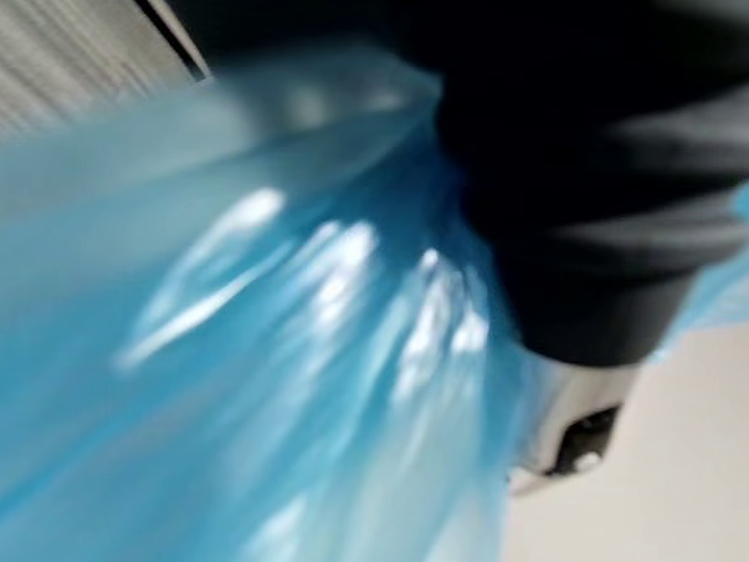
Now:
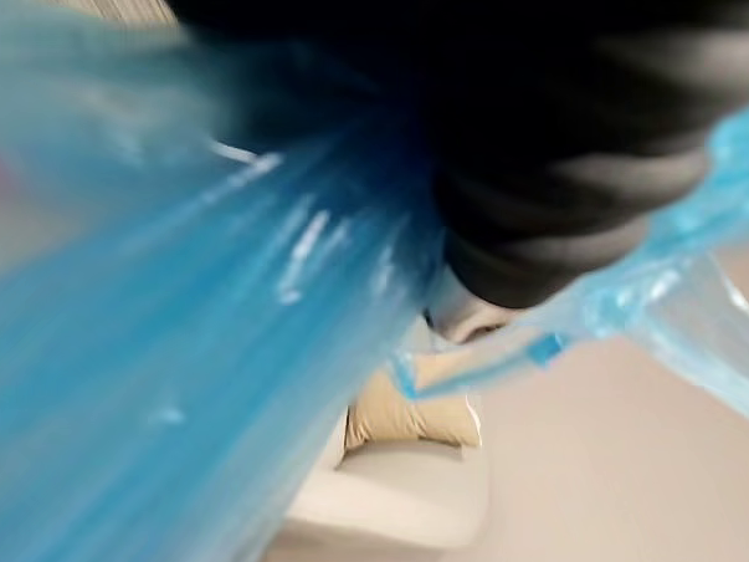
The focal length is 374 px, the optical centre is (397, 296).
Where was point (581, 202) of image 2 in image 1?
on the gripper
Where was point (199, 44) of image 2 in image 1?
on the gripper
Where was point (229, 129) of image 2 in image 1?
moved
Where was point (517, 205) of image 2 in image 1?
on the gripper
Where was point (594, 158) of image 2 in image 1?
on the gripper
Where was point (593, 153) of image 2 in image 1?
on the gripper
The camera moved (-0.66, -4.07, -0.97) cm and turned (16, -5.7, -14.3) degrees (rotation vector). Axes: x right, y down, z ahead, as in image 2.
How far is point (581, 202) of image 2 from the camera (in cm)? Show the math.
Same point in image 1: it moves with the camera, so can't triangulate
Depth ≈ 4.9 cm
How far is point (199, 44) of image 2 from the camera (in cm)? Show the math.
Same point in image 1: it moves with the camera, so can't triangulate
Depth ≈ 6.0 cm
